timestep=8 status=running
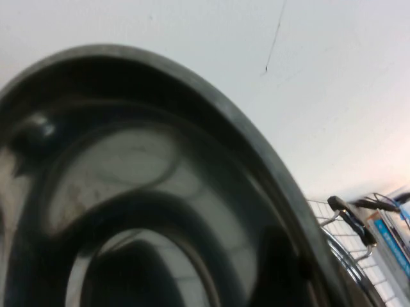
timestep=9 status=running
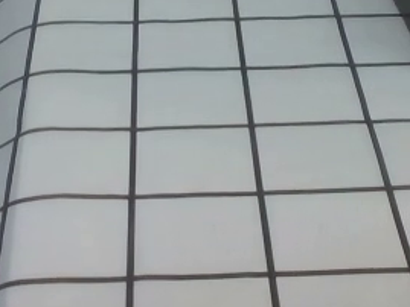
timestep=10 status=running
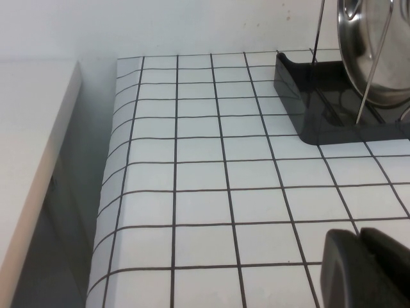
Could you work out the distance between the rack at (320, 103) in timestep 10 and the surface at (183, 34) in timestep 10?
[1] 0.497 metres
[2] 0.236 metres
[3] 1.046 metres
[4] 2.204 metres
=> [2]
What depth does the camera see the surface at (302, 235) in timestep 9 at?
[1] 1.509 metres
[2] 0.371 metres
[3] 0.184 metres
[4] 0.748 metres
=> [2]
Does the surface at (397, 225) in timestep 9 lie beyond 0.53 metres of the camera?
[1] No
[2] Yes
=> [1]
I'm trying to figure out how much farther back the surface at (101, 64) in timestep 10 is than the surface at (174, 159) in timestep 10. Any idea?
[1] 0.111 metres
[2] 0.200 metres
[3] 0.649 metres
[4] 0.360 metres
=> [2]
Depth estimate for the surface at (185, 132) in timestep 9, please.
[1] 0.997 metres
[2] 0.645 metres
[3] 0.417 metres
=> [3]
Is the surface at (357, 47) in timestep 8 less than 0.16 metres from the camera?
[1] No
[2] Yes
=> [1]
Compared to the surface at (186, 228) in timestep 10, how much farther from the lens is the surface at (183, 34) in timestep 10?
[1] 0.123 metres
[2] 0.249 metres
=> [2]
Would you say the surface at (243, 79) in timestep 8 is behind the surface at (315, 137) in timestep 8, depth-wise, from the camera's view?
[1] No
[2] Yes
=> [1]
